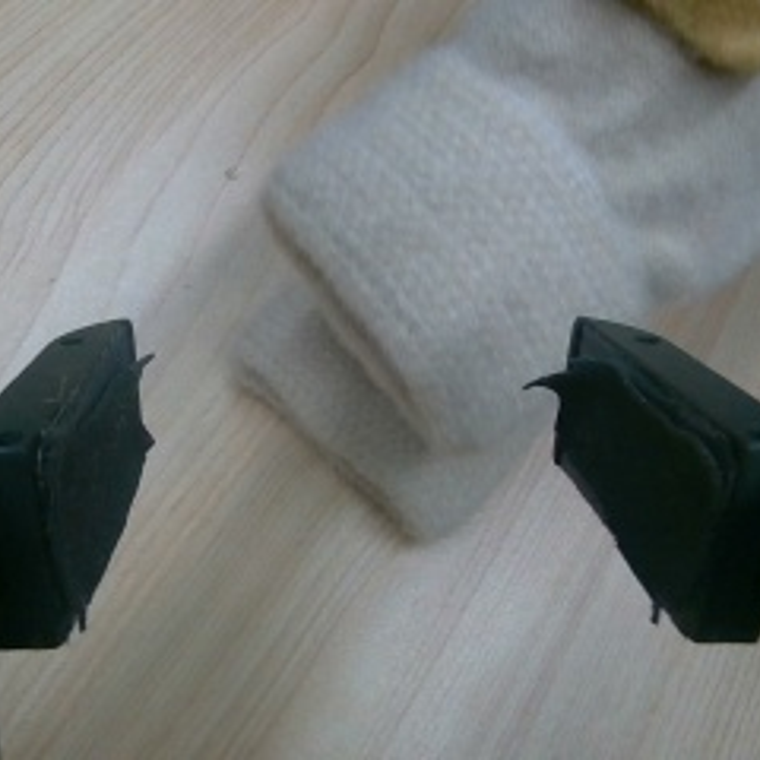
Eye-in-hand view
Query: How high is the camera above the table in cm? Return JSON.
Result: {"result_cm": 17.7}
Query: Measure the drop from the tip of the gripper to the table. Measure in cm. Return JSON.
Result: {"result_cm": 7.9}
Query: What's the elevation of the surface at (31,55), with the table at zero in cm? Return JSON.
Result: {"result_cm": 0.0}
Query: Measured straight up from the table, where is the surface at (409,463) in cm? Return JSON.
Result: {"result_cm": 1.5}
